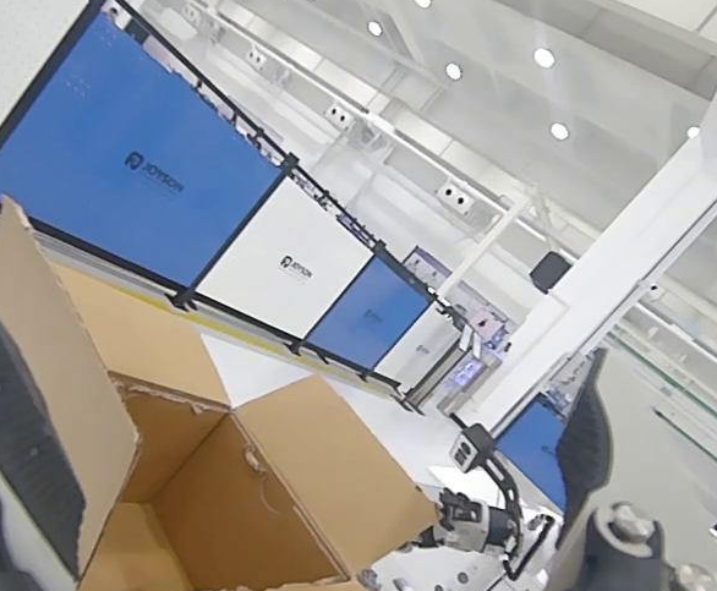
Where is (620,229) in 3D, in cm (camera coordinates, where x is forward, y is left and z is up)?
(838.7, -357.7, 89.6)

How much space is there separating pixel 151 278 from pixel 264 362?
1.06 meters

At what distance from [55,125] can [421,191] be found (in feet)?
24.06

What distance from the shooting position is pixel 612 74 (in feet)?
29.11

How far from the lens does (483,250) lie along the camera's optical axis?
360.98 inches

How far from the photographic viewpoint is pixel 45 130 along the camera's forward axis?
8.089 ft

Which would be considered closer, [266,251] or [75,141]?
[75,141]

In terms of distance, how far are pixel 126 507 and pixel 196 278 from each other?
3.13m

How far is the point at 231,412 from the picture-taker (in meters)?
0.66

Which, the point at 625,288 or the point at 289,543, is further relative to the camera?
the point at 625,288

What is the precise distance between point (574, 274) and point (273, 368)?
5.64 m

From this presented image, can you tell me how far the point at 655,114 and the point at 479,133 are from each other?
2501mm

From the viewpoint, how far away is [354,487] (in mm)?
618

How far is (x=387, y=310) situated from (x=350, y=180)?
12.770 feet

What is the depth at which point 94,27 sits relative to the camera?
2361 millimetres

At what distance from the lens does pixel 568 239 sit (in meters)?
9.42

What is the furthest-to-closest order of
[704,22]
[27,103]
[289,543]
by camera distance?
[704,22]
[27,103]
[289,543]

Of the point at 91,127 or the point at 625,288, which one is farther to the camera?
the point at 625,288

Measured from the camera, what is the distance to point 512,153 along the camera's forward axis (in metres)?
9.71

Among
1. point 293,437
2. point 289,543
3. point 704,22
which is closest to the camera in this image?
point 289,543

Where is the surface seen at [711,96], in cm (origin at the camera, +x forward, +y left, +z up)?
(838.6, -478.4, 271.1)

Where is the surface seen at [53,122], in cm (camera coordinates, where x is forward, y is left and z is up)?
(247.0, 133.8, 76.6)

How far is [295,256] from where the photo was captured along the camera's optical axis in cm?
419.5
